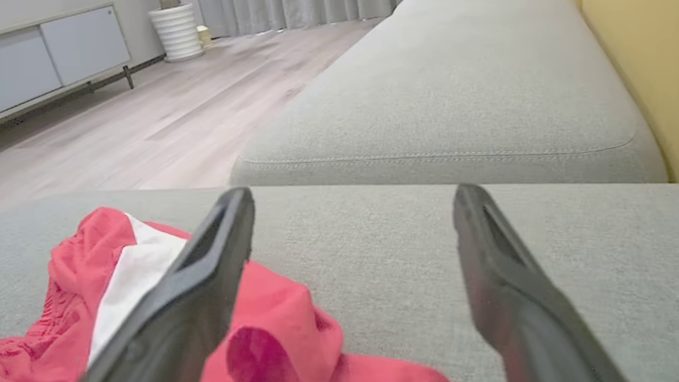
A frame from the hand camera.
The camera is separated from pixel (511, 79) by 68.8 centimetres.
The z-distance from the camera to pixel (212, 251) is 9.1 centimetres.
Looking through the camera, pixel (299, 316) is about 22.1 centimetres away.
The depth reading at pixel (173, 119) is 217.8 centimetres.
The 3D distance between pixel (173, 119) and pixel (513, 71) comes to 176.6 centimetres.
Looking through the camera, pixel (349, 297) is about 31.0 centimetres away.
